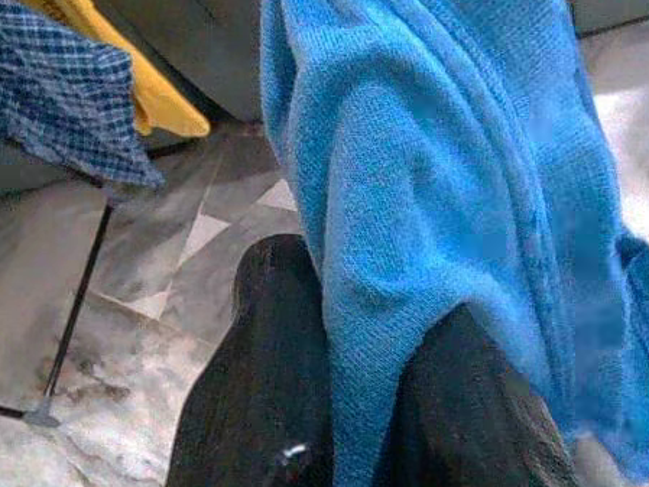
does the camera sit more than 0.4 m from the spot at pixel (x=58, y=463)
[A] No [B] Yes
B
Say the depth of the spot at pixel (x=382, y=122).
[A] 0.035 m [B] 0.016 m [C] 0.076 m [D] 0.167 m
C
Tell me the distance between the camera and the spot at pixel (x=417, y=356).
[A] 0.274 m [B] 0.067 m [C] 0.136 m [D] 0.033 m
B
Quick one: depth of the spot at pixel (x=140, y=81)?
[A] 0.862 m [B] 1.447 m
A
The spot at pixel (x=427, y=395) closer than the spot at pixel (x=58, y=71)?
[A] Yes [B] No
A
